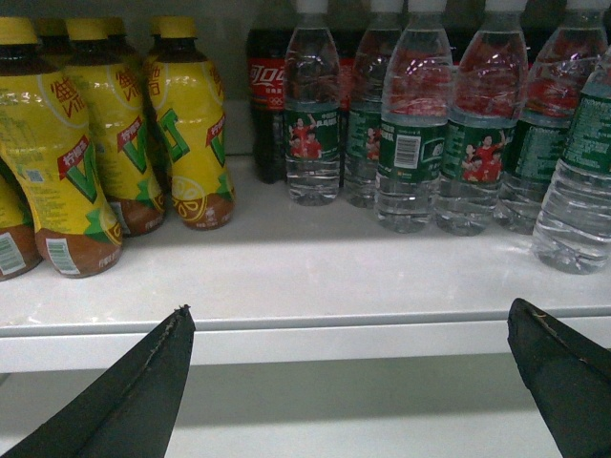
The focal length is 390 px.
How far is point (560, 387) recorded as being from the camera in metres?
0.083

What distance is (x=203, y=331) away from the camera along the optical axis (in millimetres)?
294

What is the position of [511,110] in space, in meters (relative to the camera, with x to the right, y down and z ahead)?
(0.175, -0.115, 0.338)

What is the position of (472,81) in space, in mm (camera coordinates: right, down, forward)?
(138, -139, 334)

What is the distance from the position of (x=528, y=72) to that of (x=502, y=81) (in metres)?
0.045

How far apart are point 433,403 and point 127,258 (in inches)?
16.71

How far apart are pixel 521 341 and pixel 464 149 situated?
30.1 cm

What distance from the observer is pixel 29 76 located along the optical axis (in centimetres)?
26.2

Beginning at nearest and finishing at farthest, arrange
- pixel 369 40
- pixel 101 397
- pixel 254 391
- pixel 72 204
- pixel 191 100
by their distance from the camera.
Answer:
1. pixel 101 397
2. pixel 72 204
3. pixel 191 100
4. pixel 369 40
5. pixel 254 391

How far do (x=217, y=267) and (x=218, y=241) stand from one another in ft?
0.152

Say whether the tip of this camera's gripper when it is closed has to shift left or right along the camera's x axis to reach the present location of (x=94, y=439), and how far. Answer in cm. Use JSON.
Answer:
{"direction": "left", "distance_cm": 4.3}

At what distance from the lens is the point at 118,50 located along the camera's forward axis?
1.177 feet

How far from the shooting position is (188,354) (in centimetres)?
9.6

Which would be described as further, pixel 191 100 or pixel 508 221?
pixel 508 221

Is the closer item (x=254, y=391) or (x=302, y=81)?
(x=302, y=81)

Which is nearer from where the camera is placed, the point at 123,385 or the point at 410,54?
the point at 123,385

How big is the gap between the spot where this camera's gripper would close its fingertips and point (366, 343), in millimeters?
213

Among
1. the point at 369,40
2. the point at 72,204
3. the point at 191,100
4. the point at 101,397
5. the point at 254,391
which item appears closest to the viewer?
the point at 101,397

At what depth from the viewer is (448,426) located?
48.7cm

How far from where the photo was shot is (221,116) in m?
0.368

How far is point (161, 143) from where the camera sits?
0.397m

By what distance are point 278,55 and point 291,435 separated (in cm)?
45.6

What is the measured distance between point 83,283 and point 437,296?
1.014ft

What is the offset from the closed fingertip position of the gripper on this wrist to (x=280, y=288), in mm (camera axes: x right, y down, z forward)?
(-39, 20, 233)

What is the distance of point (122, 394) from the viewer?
0.068 metres

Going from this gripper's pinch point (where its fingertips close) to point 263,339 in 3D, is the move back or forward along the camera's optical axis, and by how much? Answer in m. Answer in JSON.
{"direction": "forward", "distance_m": 0.195}

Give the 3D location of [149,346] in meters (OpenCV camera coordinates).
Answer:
(-0.035, 0.023, 0.080)
